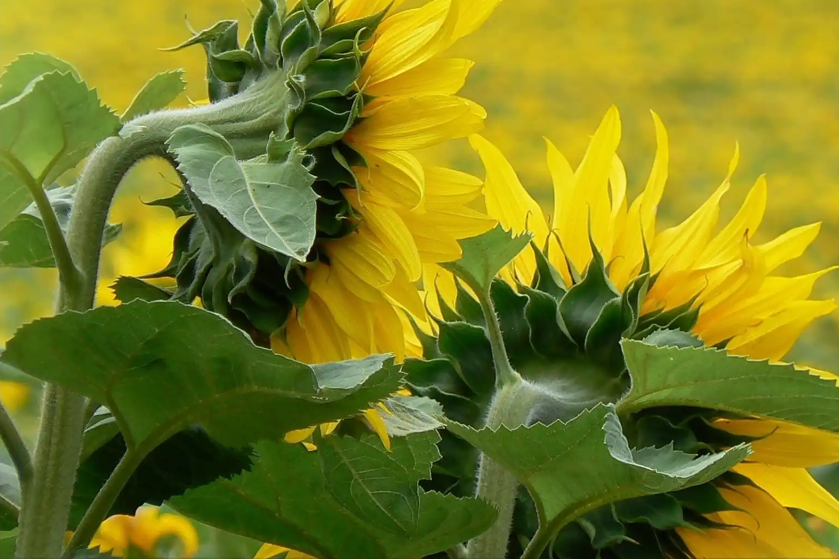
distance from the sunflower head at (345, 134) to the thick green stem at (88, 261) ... 11.5 centimetres
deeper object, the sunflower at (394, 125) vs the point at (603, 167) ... the point at (603, 167)
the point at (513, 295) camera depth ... 84.6 centimetres
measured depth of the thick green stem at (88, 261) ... 71.5 centimetres
